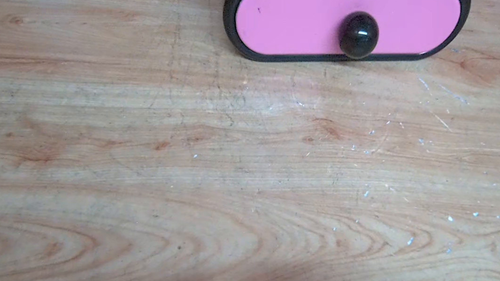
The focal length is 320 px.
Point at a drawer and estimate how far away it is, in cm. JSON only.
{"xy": [348, 20], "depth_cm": 23.7}
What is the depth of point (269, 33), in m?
0.237
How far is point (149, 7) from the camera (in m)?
0.293
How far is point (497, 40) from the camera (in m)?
0.327
